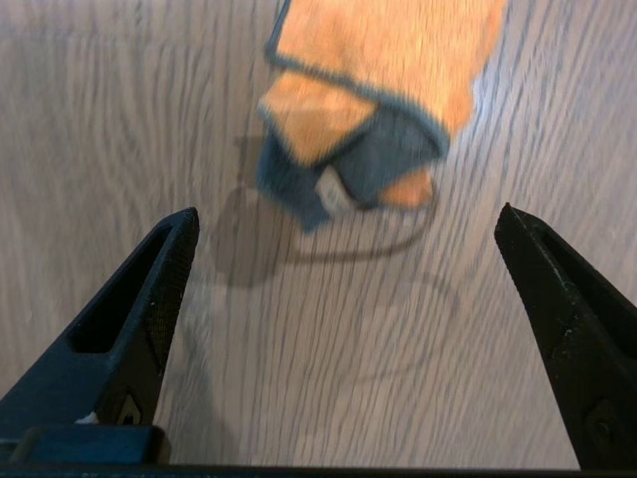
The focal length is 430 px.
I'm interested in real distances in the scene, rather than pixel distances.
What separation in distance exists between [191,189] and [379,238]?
0.12 metres

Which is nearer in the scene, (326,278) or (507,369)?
(326,278)

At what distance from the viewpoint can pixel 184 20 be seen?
216mm

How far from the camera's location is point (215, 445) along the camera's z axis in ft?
1.09

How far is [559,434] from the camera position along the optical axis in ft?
1.09

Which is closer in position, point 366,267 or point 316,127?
point 316,127

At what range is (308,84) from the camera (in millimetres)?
205

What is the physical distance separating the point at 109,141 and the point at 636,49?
29.4 centimetres

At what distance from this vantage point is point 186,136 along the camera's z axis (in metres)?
0.24

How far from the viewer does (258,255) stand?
0.27 meters

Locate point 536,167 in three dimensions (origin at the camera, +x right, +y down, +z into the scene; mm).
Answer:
(128, -42, 249)

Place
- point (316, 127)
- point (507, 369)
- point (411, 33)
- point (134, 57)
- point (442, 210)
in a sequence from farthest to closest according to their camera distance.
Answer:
point (507, 369), point (442, 210), point (134, 57), point (316, 127), point (411, 33)

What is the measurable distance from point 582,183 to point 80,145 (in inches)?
11.64

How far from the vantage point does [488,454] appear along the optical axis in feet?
1.12

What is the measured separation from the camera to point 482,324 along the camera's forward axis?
0.29m

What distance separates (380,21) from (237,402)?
26.9 centimetres

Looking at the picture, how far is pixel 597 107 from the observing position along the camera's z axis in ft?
0.78

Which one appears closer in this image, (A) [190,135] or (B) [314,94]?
(B) [314,94]

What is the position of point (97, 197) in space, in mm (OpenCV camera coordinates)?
(-134, -25, 253)

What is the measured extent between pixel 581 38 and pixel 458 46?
0.10 meters

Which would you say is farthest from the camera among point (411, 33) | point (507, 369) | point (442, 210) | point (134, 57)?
point (507, 369)

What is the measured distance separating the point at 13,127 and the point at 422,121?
225 millimetres

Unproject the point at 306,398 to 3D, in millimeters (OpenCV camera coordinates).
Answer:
(-10, 118, 315)
